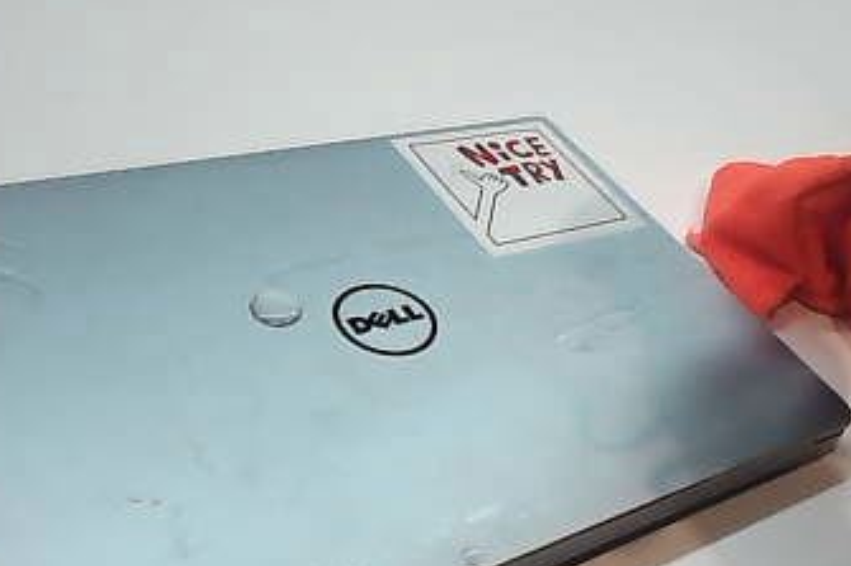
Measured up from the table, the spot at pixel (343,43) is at 0.000 m.
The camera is 0.309 m above the table.
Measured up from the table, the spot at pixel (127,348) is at 0.019 m.
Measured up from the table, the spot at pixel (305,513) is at 0.019 m.
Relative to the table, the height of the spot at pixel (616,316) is 0.020 m.
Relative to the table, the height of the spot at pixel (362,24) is 0.000 m.
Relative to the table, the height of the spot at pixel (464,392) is 0.020 m.
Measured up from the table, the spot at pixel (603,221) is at 0.020 m.
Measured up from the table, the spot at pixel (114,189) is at 0.018 m.
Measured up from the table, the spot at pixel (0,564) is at 0.018 m.
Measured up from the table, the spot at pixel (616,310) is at 0.020 m.
